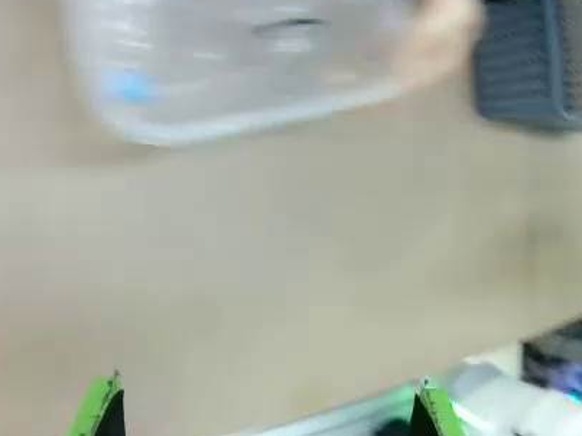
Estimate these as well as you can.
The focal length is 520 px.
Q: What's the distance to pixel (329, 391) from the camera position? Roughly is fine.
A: 53 cm
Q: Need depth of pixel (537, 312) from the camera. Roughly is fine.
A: 70 cm
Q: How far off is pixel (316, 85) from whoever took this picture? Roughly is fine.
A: 51 cm
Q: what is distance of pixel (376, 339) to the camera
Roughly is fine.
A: 55 cm
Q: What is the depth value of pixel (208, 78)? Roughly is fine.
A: 46 cm
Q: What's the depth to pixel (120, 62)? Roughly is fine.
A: 42 cm
